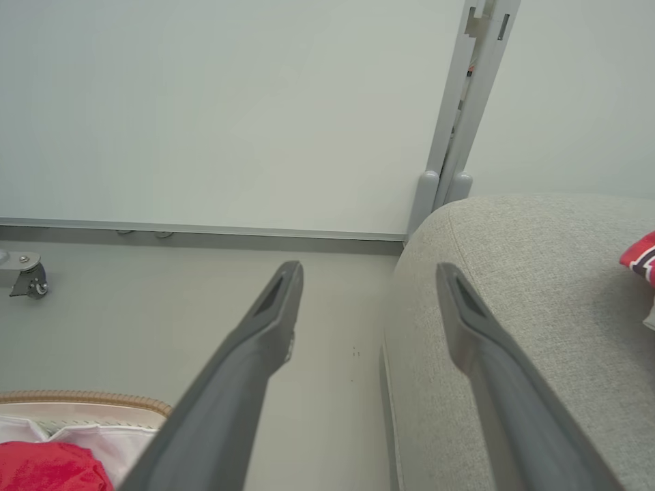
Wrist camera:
Where along the depth axis is pixel (300,372), counting from the camera? Round it. Answer in a sentence.
I'd estimate 56 centimetres.
Where along the depth axis is pixel (561,50), counting from the camera? Round it. Answer in a sentence.
I'd estimate 48 centimetres.
Where along the depth axis is pixel (460,312), counting from the camera? Round it. Answer in a sentence.
I'd estimate 8 centimetres.
Where along the depth axis is pixel (341,186), counting from the camera? Round it. Answer in a sentence.
I'd estimate 65 centimetres.
